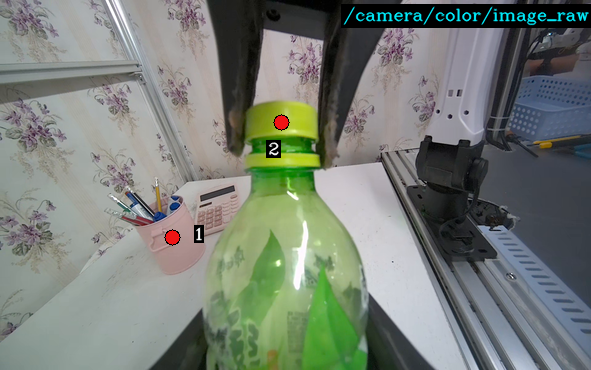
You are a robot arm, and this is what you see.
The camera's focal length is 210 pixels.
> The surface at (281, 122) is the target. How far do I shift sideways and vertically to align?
Left 4 mm, up 73 mm
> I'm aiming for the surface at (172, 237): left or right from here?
Left
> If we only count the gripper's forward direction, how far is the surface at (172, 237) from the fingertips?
232 mm
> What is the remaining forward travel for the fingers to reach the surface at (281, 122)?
11 mm
